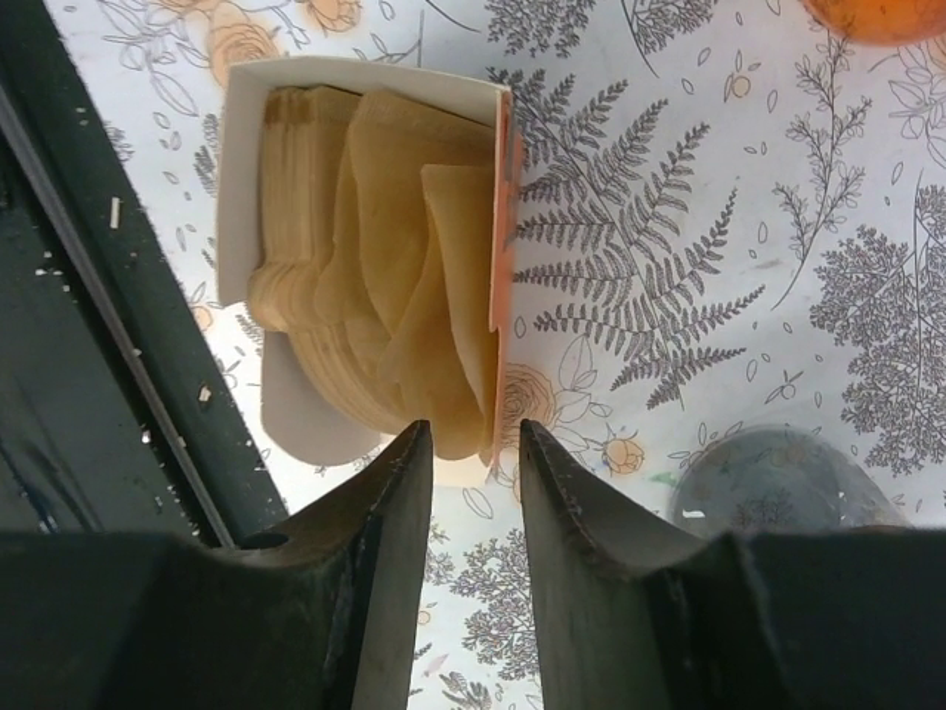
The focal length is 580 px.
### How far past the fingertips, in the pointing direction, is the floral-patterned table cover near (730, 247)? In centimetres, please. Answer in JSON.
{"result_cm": 11.2}

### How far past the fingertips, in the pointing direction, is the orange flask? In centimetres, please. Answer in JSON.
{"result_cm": 16.1}

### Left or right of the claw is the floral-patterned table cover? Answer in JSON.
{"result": "right"}

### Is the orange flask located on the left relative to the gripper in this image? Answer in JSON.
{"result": false}

